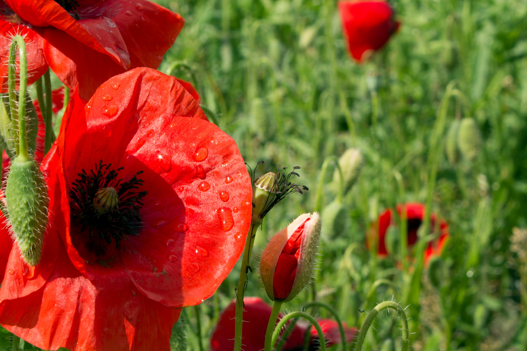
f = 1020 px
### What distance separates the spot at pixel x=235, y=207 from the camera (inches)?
Roughly 8.0 inches.

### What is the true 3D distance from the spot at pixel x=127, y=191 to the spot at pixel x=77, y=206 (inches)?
About 0.5 inches apart.

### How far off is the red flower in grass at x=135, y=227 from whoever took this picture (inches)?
Looks like 8.8 inches.

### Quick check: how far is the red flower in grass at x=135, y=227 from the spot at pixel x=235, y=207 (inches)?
~1.1 inches

